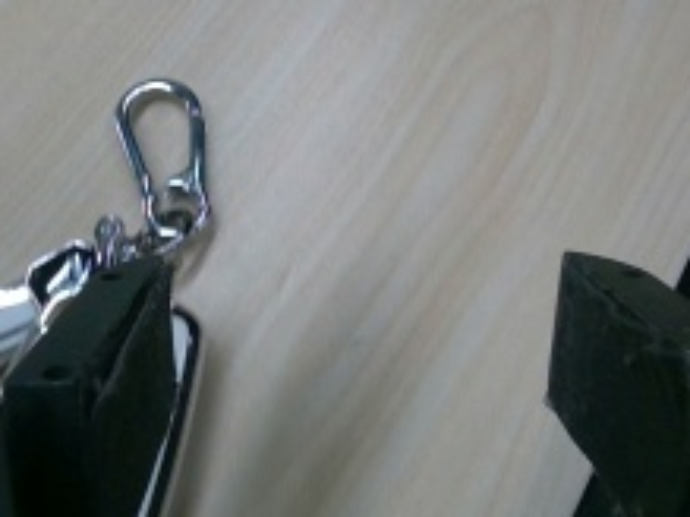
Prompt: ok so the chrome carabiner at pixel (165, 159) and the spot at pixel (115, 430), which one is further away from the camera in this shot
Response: The chrome carabiner at pixel (165, 159).

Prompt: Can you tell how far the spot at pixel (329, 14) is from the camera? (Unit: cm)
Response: 18.8 centimetres.

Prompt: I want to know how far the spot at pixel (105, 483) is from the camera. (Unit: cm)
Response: 7.1 centimetres.

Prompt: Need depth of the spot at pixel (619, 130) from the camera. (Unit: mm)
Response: 181 millimetres.

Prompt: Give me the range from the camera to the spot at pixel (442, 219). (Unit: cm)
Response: 17.0 centimetres.

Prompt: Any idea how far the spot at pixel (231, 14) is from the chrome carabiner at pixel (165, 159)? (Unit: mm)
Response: 47 millimetres.

